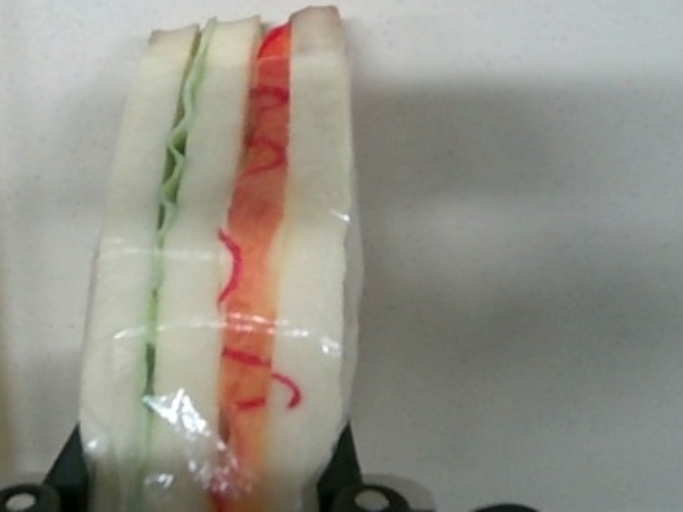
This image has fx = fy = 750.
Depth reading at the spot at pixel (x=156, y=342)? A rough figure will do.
13 cm.
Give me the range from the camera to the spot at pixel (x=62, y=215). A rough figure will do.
19 cm.
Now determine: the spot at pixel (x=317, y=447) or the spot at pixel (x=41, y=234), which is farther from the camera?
The spot at pixel (x=41, y=234).
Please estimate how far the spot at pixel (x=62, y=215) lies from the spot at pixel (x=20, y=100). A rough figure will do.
3 cm.
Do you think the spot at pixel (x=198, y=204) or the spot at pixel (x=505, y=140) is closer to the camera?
The spot at pixel (x=198, y=204).
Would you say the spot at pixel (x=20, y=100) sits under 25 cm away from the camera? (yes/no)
Yes.
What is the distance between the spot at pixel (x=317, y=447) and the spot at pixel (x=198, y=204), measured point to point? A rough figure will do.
5 cm.
